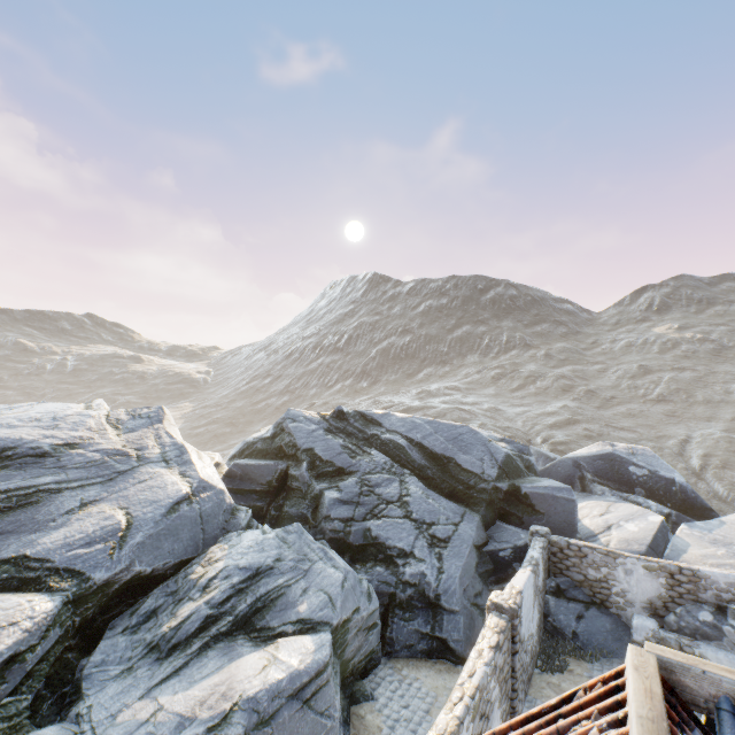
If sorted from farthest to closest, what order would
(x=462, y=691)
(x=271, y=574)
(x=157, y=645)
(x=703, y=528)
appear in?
(x=703, y=528), (x=271, y=574), (x=157, y=645), (x=462, y=691)

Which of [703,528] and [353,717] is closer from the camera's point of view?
[353,717]

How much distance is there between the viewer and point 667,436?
40656 mm

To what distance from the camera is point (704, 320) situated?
7831cm

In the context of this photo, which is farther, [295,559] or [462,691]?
[295,559]

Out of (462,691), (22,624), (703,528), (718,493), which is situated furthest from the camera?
(718,493)

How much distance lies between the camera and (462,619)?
38.7ft

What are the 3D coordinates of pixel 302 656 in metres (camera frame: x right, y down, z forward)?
(-1.45, 6.47, 8.23)

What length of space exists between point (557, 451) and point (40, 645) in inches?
1507

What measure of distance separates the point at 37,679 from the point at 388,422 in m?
14.7

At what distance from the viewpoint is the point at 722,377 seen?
5459 cm

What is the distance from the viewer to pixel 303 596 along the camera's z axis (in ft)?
33.1

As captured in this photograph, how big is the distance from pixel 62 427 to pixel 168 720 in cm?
1165

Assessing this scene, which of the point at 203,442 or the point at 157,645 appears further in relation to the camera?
the point at 203,442

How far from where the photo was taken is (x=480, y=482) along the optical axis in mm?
16672

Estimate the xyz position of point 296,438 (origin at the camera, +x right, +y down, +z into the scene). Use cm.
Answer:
(-346, 346, 1798)

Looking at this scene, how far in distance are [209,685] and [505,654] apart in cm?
647

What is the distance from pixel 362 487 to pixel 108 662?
9253 millimetres

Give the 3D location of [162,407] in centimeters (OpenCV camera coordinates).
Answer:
(-981, 190, 1759)

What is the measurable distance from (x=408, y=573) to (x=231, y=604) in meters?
5.69

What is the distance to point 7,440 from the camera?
490 inches

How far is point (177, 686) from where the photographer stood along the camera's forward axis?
25.8 feet

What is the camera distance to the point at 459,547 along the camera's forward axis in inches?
521
